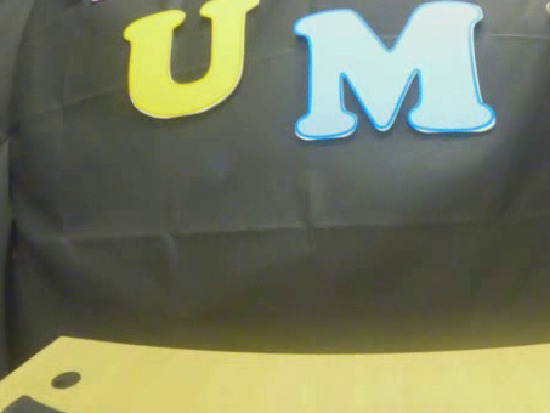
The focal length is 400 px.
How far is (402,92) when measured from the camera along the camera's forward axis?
65.0 cm

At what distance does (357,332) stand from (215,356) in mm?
278

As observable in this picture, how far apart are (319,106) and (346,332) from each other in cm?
49.0

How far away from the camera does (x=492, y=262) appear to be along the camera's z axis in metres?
0.60

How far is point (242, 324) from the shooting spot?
30.15 inches

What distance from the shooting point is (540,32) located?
551 millimetres

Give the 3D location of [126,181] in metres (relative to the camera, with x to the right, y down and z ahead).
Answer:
(-0.342, -0.074, 0.849)

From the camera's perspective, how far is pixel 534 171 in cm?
57.4

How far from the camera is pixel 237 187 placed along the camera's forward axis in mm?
762

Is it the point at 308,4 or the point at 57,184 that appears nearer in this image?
the point at 308,4

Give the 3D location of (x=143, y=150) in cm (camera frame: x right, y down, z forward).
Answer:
(-29.8, -14.9, 83.6)

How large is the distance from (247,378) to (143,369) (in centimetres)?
19.3

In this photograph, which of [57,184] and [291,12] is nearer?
[291,12]

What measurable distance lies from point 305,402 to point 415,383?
5.93 inches

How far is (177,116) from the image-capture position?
0.81m

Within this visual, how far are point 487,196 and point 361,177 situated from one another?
228 mm

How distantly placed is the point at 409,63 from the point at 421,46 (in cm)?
4.8

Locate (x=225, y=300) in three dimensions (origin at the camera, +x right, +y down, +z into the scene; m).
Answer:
(-0.107, 0.213, 0.774)

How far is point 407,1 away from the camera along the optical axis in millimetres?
644

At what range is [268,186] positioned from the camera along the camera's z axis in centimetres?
74.0
